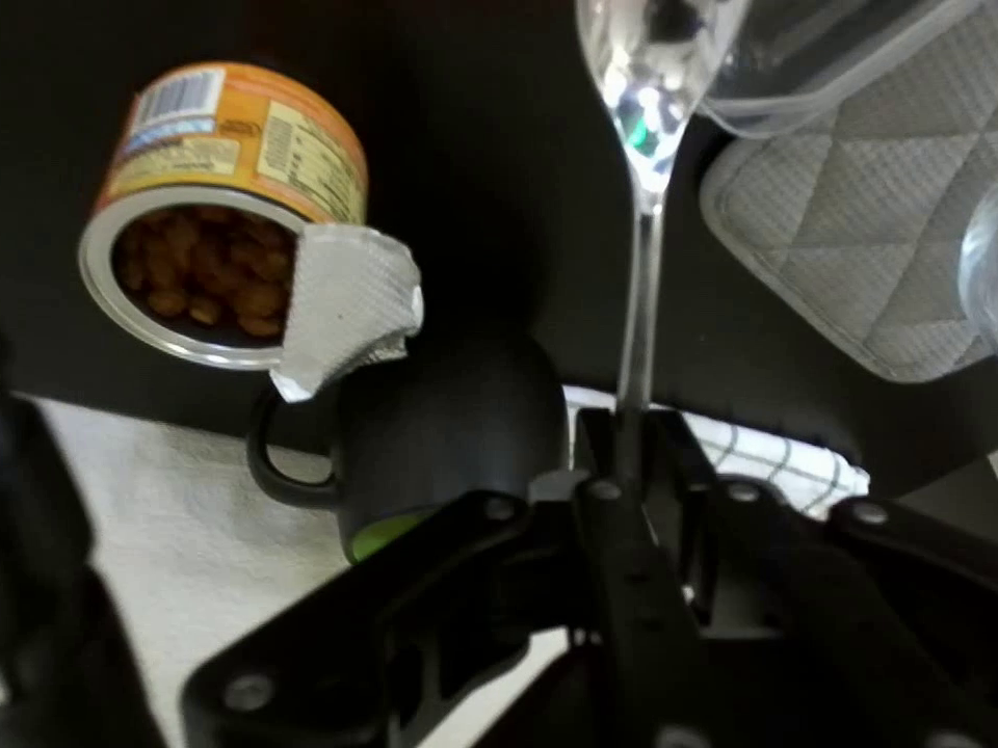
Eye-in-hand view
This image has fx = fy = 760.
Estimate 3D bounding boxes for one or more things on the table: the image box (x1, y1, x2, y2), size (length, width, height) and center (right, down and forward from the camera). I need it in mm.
orange tin can: [79, 62, 368, 369]; [93, 72, 62]; [-96, -55, 261] mm

